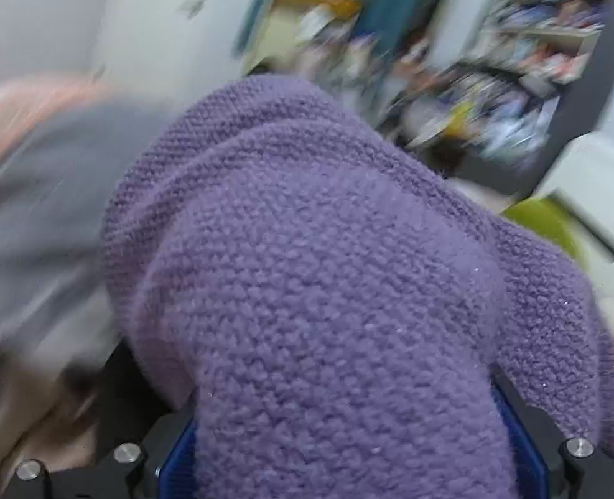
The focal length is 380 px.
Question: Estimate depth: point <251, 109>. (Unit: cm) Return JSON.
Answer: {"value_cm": 13.1}

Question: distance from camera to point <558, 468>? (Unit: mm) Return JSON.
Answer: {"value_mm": 61}

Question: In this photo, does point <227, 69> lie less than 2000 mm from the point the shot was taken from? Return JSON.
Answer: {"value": false}

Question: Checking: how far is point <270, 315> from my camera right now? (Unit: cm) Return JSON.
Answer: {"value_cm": 8.5}

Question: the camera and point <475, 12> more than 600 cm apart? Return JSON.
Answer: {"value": false}

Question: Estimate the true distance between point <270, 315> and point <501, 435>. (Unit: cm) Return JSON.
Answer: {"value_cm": 6.1}

